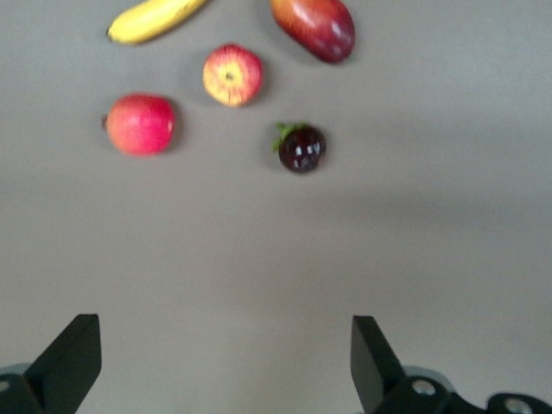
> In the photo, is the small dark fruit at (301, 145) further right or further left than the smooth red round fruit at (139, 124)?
right
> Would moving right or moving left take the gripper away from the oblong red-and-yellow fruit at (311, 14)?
left
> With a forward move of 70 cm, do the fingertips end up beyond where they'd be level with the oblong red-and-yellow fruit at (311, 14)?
yes
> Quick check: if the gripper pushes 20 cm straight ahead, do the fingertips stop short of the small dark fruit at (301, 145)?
yes
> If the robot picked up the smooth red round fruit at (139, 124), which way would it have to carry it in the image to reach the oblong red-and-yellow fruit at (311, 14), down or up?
up
